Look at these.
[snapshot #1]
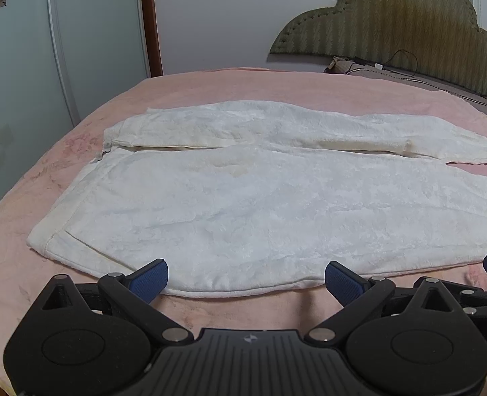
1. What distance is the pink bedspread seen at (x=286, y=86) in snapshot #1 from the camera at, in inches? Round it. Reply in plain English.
Roughly 23 in.
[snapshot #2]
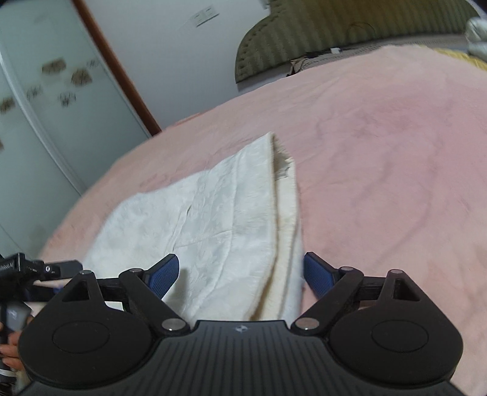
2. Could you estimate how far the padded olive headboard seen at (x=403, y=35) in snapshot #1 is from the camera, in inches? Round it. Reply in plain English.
It's about 43 in away.
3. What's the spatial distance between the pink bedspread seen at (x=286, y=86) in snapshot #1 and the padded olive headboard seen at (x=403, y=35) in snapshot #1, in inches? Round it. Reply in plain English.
Straight line: 50 in.
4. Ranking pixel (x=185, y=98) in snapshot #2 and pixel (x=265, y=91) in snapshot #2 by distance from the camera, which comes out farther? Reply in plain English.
Pixel (x=185, y=98) in snapshot #2 is the farther one.
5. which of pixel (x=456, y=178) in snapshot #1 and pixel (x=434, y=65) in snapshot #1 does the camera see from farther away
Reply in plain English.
Pixel (x=434, y=65) in snapshot #1 is more distant.
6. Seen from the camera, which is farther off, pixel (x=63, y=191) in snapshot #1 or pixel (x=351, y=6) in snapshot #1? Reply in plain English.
I think pixel (x=351, y=6) in snapshot #1.
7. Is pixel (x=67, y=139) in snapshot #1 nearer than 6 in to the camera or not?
No.
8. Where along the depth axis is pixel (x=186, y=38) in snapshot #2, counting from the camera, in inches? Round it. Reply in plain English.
I'd estimate 47 in.
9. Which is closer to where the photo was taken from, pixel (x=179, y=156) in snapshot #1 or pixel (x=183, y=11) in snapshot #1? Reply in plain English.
pixel (x=179, y=156) in snapshot #1
